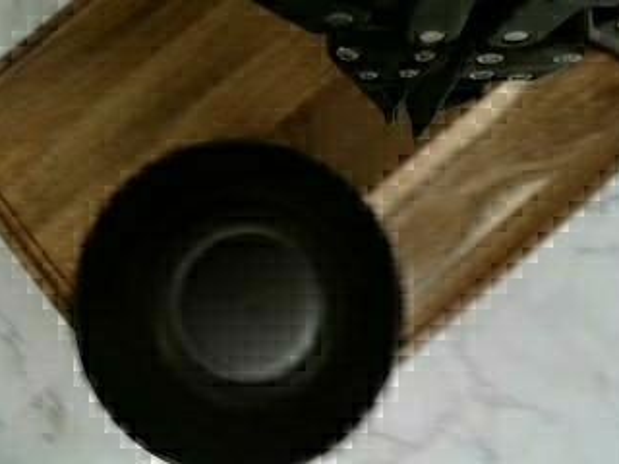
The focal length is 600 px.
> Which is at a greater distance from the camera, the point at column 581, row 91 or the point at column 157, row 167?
The point at column 581, row 91.
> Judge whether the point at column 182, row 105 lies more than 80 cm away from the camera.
No.
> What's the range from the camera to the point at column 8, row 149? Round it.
38 cm.
